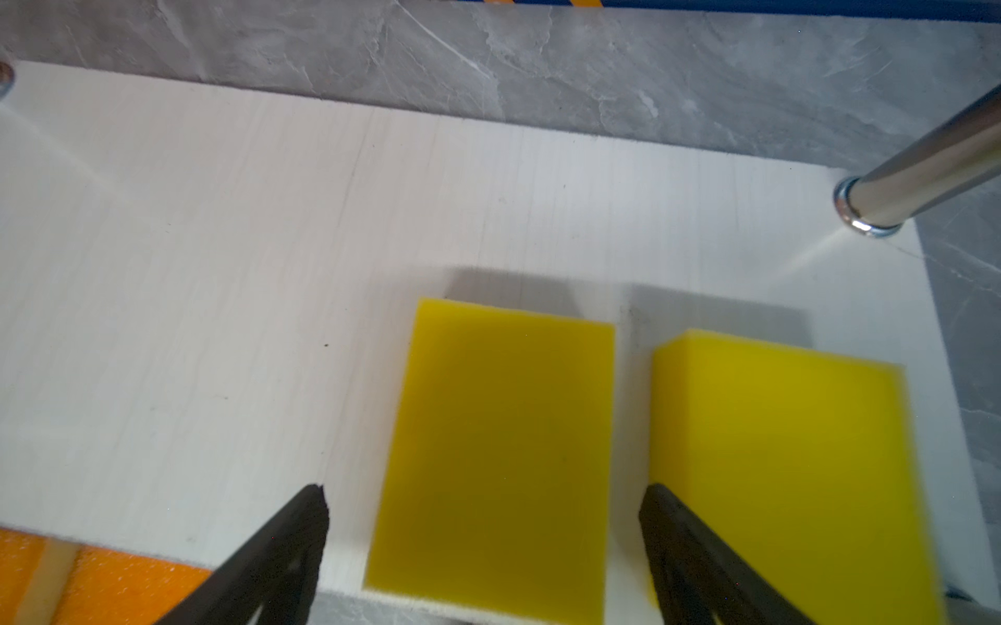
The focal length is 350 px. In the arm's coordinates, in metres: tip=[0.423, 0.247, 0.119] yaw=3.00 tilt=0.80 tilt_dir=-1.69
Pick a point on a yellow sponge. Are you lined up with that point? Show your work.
Yellow sponge: at (498, 443)
Spot straight below the gripper: (486, 492)
Offset right in the picture ≈ 0.004 m
Offset up in the picture ≈ 0.014 m
Picture right, in the arm's axes = (cos(yaw), sin(yaw)) = (cos(3.00), sin(3.00)) = (-0.990, 0.141)
Picture up, in the arm's axes = (-sin(yaw), cos(yaw)) = (-0.141, -0.990)
Move = offset right × picture right + offset up × picture up = 0.004 × (-0.990, 0.141) + 0.014 × (-0.141, -0.990) = (-0.006, -0.013) m
New position = tip + move = (0.423, 0.247) + (-0.006, -0.013) = (0.417, 0.234) m
Length of the move = √((-0.006)² + (-0.013)²) = 0.014 m
Lined up (within 0.02 m)? 0.014 < 0.02, so yes
